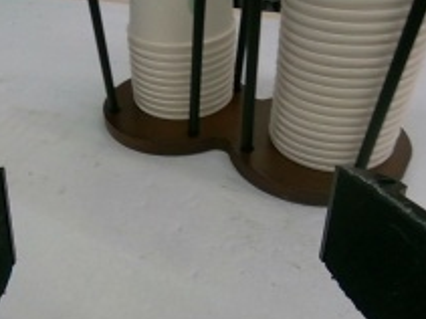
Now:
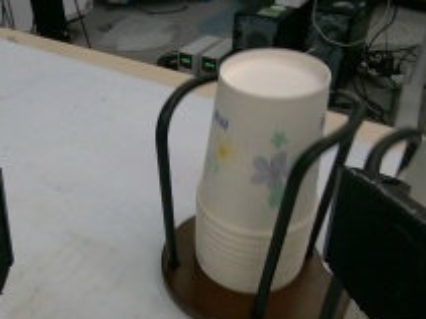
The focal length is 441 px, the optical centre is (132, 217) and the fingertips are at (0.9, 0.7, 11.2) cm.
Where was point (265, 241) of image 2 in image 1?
[187, 53]
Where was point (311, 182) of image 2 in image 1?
out of view
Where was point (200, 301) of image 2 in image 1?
[142, 131]
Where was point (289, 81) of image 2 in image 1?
out of view
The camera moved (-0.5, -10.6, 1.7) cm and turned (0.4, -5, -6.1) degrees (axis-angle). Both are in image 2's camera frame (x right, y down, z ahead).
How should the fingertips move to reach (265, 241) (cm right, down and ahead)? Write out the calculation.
Match in image 1: (187, 53)
Lens distortion: small
With the camera's turn undone = (187, 53) rotated by (-0.4, 5, 6.1) degrees = (244, 63)
Shift in y = 63 - 241 = -178 px
Pixels from centre = 63 - 217 = -154 px
Depth = (focal length · move down - pixels from centre · move ahead) / shift = (441 · (-10.6) - (-154) · 1.7) / (-178) = (-4674.6 - (-261.8)) / (-178) = -4412.8 / (-178) = 24.8 cm
Right of the camera = (x - centre x) · depth / focal length = (265 - 132) · 24.8 / 441 = 7.5 cm
Down from the camera = (y - centre y) · depth / focal length = (241 - 217) · 24.8 / 441 = 1.3 cm
Offset = (right, down, depth) - fingertips = (7.5, 1.3, 24.8) - (0.9, 0.7, 11.2) = (6.6, 0.6, 13.6) cm
Would closing now pinch that exact spot? no
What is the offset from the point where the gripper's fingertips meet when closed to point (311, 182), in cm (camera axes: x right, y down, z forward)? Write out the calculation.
Match in image 1: out of view, so can't triangulate
Depth by eye ≈ 23.7 cm
Right of the camera = (x - centre x) · depth / focal length = (311 - 132) · 23.7 / 441 = 9.6 cm
Down from the camera = (y - centre y) · depth / focal length = (182 - 217) · 23.7 / 441 = -1.9 cm
Offset = (right, down, depth) - fingertips = (9.6, -1.9, 23.7) - (0.9, 0.7, 11.2) = (8.7, -2.6, 12.5) cm
Would closing now pinch that exact spot? no
